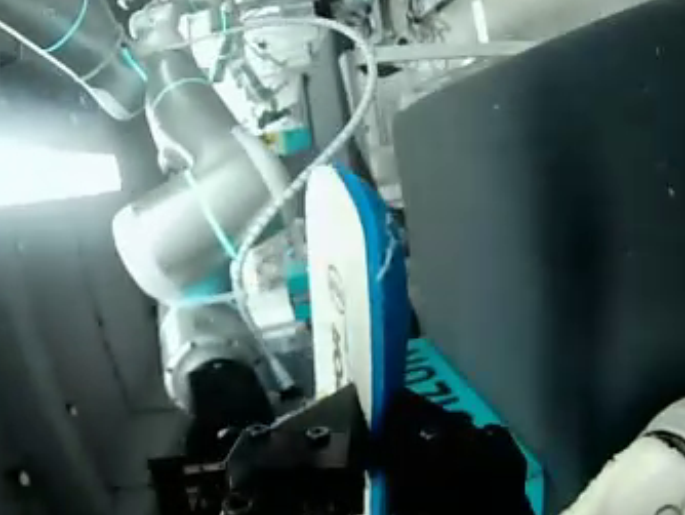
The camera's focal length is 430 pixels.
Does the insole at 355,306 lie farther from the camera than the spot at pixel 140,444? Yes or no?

no

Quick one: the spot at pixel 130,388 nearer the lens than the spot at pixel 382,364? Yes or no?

no

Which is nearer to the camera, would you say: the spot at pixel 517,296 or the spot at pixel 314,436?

the spot at pixel 314,436

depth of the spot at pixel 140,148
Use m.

5.70 meters

